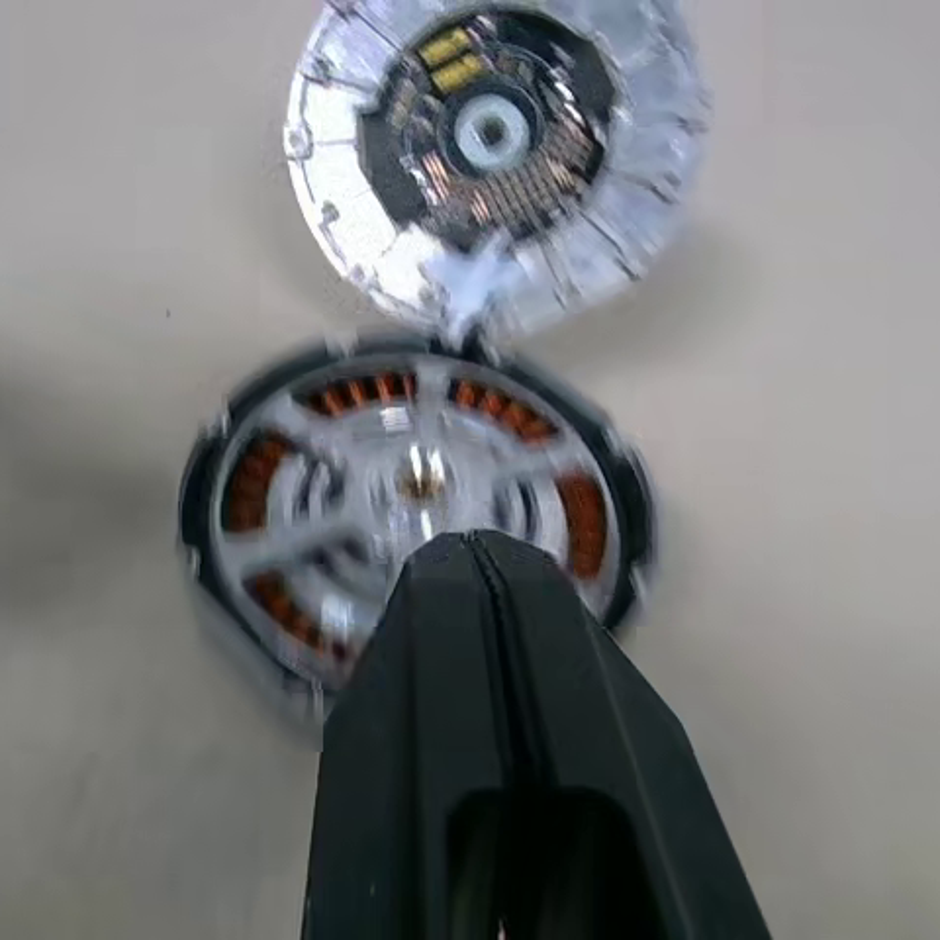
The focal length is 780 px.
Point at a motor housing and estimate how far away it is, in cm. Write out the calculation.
Location: (214, 514)
Edges: (199, 587), (613, 432)
Size in pixels = √((613 - 199)² + (587 - 432)²) = 442 px
Physical size ≈ 9.0 cm
Distance from the camera = focal length · physical size / size in pixels = 780 · 9.0 / 442 = 15.9 cm
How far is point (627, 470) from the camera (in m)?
0.157
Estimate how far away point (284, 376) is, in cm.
16.5
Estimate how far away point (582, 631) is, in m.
0.071
